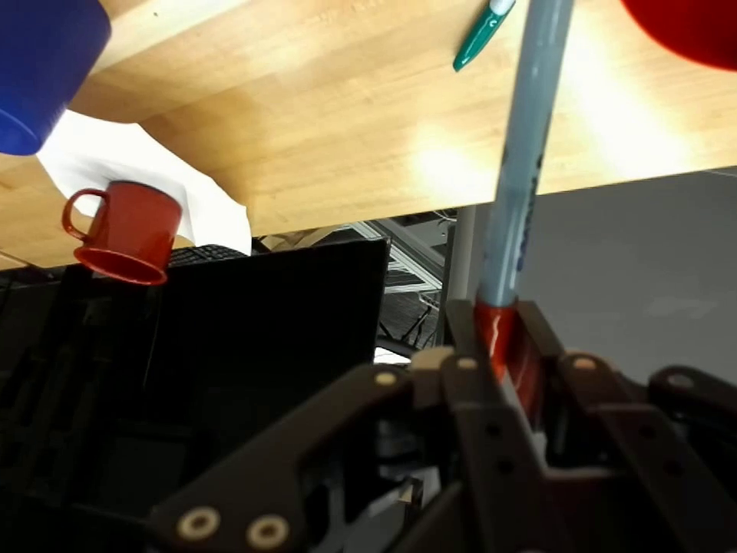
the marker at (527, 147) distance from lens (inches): 5.1
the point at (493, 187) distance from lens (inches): 18.3
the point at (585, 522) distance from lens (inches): 3.2
